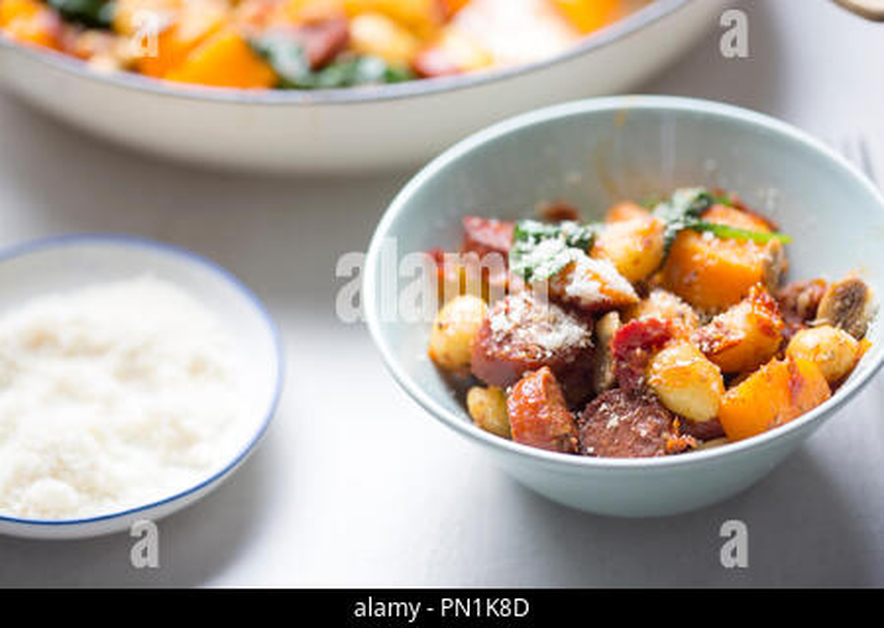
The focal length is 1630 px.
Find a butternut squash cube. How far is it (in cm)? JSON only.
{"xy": [224, 63], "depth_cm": 60.2}
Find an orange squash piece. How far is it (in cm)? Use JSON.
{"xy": [721, 261], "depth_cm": 48.1}
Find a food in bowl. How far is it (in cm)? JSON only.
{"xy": [641, 326], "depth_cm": 45.7}
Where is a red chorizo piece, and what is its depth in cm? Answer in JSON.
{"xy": [531, 342], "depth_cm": 46.4}
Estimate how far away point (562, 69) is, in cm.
55.8
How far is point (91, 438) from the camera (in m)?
0.501
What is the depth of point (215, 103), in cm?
55.3
